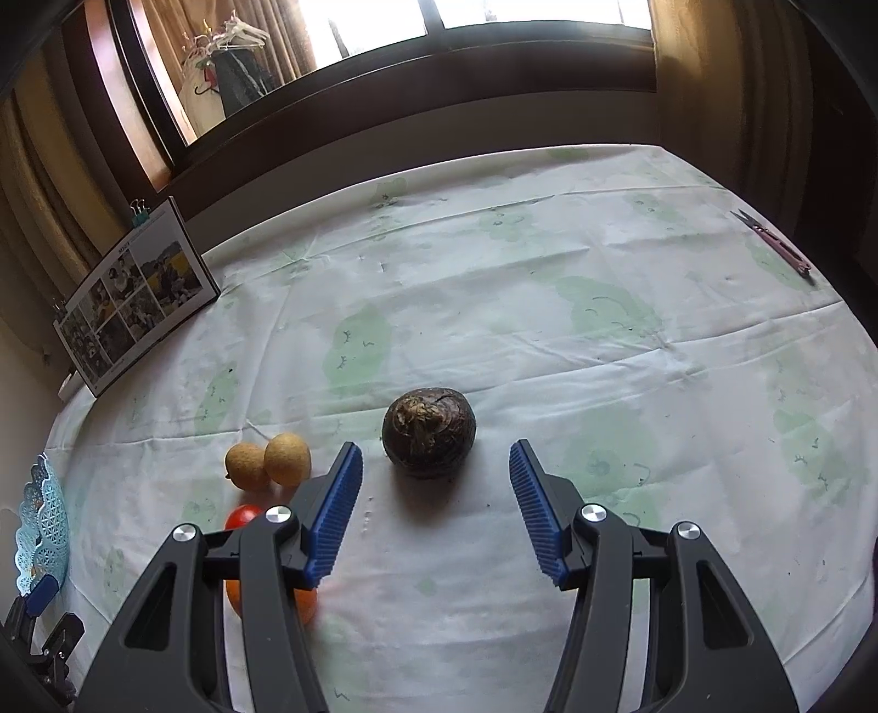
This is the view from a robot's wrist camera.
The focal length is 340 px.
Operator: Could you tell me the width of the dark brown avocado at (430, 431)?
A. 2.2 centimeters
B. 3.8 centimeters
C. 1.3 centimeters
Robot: B. 3.8 centimeters
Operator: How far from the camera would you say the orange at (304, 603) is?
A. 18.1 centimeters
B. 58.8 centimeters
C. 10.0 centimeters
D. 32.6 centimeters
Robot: C. 10.0 centimeters
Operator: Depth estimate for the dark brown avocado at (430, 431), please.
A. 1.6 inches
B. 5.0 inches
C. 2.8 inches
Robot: B. 5.0 inches
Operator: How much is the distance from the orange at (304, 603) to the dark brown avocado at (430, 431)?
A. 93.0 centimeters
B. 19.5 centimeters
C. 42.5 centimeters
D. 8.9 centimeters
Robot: D. 8.9 centimeters
